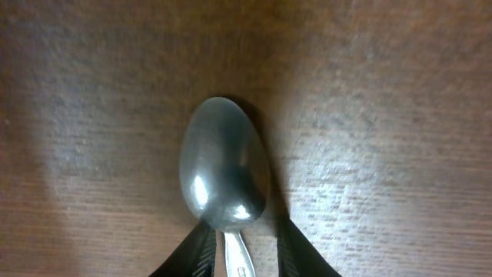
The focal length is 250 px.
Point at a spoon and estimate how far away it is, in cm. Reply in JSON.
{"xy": [224, 172], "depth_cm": 7.0}
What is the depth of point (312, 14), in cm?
6.1
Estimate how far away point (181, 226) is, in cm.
9.6
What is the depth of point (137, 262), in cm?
10.8
